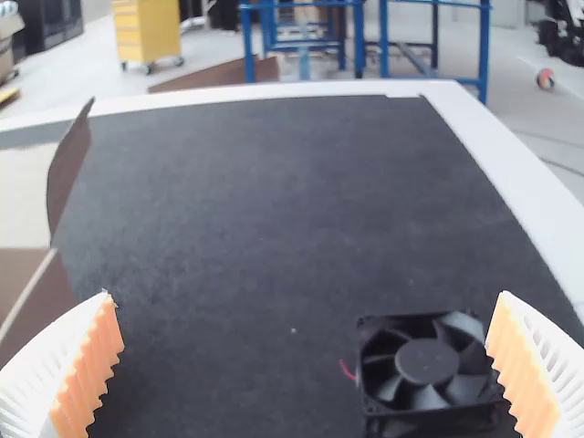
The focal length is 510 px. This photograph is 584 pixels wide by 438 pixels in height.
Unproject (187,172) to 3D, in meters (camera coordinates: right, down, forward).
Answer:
(-0.150, -0.077, 0.662)

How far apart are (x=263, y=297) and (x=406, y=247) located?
15.0 centimetres

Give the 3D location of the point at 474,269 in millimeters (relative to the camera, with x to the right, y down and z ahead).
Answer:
(162, 37, 440)

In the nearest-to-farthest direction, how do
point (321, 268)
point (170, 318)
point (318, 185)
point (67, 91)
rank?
1. point (170, 318)
2. point (321, 268)
3. point (318, 185)
4. point (67, 91)

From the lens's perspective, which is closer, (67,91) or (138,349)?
(138,349)

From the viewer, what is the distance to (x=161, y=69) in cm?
426.2

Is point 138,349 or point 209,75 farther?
point 209,75

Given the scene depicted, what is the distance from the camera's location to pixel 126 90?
3.782m

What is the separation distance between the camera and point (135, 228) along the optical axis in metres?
0.539

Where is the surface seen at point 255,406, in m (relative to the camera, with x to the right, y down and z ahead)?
(-0.029, 0.119, 0.321)

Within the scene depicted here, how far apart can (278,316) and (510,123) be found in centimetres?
313.7

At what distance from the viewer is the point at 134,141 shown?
0.797 m

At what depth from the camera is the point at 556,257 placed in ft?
1.534

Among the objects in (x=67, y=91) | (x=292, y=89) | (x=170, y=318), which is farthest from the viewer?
(x=67, y=91)

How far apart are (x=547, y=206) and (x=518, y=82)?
13.538 feet

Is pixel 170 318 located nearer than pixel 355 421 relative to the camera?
No

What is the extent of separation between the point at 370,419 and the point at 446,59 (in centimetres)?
437.2

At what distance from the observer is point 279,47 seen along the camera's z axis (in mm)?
3675

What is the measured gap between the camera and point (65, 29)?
6013 mm

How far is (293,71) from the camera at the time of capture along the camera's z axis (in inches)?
141.57

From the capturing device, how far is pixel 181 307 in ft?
1.366

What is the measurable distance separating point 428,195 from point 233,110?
463mm

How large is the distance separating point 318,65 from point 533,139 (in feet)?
6.110
